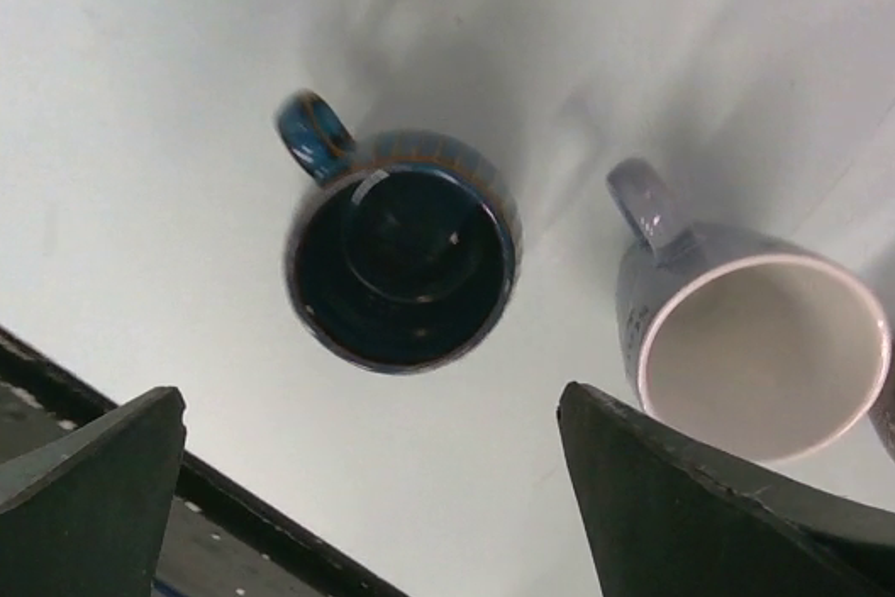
quick check: the upright pale mug at <758, 353> left or right of the tool tip
Use a full sentence.

In this image, the upright pale mug at <758, 353> sits on the gripper's right.

How far does the arm still need to advance before the fingertips are even with the upright dark blue mug at <402, 262>? Use a full sentence.

Counting only the direction the gripper points, the upright dark blue mug at <402, 262> is ahead of the jaw tips by 111 mm.

Is the tool tip left of the upright dark blue mug at <402, 262>? (Y/N)

Y.

What distance along the pointing axis separates the jaws from the upright pale mug at <758, 353>? Use a full sentence.

The forward offset of the upright pale mug at <758, 353> from the gripper's fingertips along the gripper's pointing direction is 55 mm.

